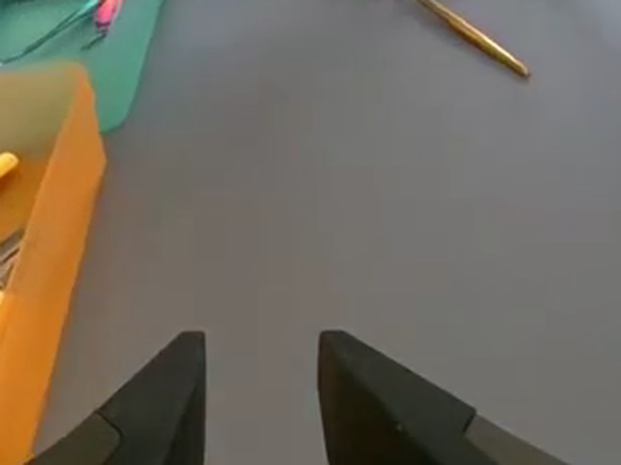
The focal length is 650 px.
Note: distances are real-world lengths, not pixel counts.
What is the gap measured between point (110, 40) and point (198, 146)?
9.4 centimetres

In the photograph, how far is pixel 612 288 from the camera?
1.058ft

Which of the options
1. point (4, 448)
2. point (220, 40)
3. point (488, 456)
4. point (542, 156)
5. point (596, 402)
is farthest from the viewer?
point (220, 40)

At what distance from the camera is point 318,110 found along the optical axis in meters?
0.44

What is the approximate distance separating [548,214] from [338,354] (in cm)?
28.6

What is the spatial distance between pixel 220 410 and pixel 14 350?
0.10 m

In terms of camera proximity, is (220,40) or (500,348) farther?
(220,40)

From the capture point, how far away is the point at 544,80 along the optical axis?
17.16 inches

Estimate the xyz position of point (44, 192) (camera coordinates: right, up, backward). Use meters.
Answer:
(-0.134, 0.020, -0.310)

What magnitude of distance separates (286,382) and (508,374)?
0.313 ft

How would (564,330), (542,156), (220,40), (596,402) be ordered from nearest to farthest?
(596,402) → (564,330) → (542,156) → (220,40)

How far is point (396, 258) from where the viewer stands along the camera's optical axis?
1.132ft

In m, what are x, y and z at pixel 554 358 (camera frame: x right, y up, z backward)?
(0.103, -0.055, -0.299)

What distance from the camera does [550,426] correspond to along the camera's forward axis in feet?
0.91

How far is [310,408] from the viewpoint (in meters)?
0.29

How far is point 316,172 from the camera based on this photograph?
396mm

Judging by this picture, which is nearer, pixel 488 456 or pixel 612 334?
pixel 488 456

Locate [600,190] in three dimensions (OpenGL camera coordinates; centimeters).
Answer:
(14.8, 2.2, -36.7)

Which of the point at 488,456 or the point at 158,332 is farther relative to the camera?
the point at 158,332

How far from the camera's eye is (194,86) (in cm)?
47.5

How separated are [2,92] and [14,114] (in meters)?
0.02

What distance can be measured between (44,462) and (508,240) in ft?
1.03

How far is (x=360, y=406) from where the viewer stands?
8.6 centimetres
